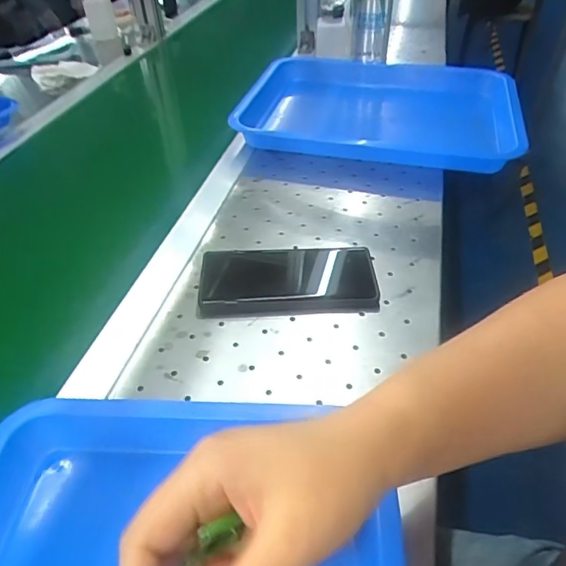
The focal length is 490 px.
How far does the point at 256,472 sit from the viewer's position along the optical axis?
7.44 inches

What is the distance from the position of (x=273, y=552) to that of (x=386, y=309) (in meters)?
0.291

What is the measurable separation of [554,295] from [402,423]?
0.516 feet

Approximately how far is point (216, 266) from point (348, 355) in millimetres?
147

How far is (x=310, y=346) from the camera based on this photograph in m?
0.410

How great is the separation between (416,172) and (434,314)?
0.246m

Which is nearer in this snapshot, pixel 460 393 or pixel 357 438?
pixel 357 438

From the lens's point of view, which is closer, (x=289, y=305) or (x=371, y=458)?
(x=371, y=458)

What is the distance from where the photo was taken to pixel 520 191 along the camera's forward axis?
180.3 cm

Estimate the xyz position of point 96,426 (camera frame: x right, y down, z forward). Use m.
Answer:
(-0.128, 0.098, 0.337)

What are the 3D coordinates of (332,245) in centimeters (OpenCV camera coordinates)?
(5.0, -3.9, 50.0)

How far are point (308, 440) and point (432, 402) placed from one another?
0.070m

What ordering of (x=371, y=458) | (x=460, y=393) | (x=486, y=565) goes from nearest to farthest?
(x=371, y=458), (x=460, y=393), (x=486, y=565)

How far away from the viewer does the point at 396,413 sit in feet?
0.723

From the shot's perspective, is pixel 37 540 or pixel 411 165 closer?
pixel 37 540

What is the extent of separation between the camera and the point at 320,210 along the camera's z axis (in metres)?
0.552

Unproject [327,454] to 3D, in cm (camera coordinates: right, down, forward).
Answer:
(1.8, 6.8, 19.6)

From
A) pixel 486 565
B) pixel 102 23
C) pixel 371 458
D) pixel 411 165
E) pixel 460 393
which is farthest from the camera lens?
pixel 102 23

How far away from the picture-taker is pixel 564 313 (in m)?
0.291

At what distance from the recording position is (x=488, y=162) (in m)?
0.578

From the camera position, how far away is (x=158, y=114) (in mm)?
1200

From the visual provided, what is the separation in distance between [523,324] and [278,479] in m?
0.183

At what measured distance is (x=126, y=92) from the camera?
1192 millimetres
